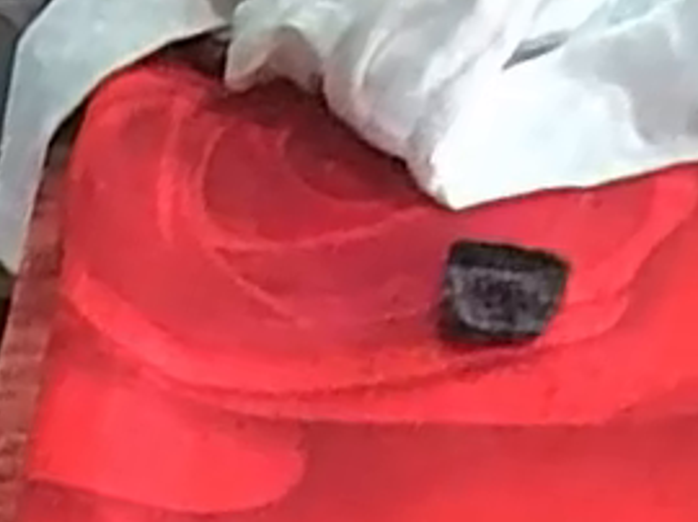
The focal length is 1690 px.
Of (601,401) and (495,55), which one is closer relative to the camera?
(601,401)

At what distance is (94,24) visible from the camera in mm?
454

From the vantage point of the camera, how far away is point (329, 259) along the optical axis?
1.190 ft

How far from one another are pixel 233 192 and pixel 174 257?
3.0cm

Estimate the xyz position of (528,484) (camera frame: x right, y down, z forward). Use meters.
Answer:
(0.032, 0.040, 0.302)

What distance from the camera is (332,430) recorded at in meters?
0.317

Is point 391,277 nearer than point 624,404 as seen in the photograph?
No

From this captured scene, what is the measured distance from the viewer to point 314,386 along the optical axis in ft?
1.075

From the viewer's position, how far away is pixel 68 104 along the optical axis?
0.439 meters

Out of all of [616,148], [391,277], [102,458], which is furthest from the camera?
[616,148]

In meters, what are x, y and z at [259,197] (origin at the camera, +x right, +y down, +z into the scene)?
(-0.020, -0.014, 0.384)

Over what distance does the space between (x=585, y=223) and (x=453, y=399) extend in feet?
0.221

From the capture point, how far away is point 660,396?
1.056 feet

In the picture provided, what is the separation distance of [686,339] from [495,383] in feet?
0.136

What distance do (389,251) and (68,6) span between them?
148mm

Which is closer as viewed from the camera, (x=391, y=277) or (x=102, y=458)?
(x=102, y=458)

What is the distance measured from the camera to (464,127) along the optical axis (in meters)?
0.364

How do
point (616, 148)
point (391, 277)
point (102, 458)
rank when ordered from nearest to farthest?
point (102, 458), point (391, 277), point (616, 148)

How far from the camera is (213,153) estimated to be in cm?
40.1

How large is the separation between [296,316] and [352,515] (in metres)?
0.062

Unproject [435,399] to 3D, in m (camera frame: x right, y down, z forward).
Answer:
(0.016, 0.026, 0.320)

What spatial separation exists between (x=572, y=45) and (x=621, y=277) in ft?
0.259

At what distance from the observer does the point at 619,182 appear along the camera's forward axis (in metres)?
0.385
